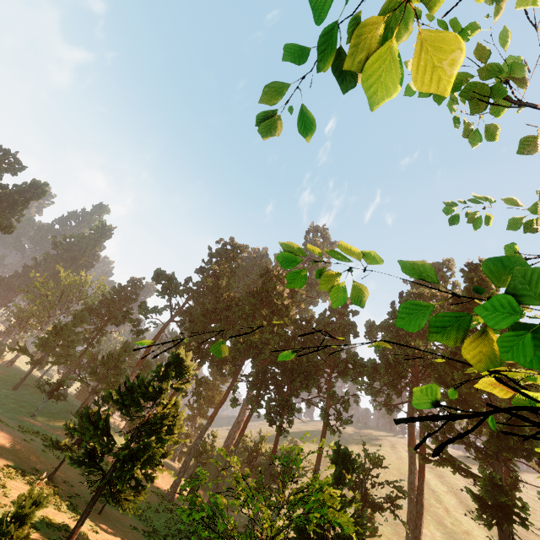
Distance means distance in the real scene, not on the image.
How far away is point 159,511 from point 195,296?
2658 cm

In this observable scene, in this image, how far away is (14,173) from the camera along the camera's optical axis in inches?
2527

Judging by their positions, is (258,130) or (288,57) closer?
(288,57)

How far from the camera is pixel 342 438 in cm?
7394

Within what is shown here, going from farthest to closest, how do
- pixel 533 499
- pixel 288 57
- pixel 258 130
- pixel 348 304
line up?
1. pixel 533 499
2. pixel 348 304
3. pixel 258 130
4. pixel 288 57

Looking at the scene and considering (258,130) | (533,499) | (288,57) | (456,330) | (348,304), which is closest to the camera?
(456,330)

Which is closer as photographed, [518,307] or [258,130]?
[518,307]

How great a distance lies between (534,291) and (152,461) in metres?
13.5

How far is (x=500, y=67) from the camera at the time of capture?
3240 mm

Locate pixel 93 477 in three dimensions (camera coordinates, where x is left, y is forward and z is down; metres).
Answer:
(15.99, 24.42, 18.81)

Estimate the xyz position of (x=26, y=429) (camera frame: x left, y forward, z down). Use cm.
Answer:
(2419, 2683, 1589)

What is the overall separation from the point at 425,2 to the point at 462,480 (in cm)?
7854

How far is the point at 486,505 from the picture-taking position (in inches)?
718

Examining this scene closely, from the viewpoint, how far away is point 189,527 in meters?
22.0

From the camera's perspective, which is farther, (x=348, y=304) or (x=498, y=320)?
(x=348, y=304)

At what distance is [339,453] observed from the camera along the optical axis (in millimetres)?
15547

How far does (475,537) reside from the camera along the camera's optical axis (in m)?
35.4

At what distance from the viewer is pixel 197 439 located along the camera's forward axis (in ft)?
97.9

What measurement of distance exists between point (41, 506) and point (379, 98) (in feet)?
32.6

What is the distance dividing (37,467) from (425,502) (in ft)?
174

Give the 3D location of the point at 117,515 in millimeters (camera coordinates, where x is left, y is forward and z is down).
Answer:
(11175, 19812, 18048)

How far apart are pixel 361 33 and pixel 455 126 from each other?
405cm

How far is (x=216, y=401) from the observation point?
178 ft
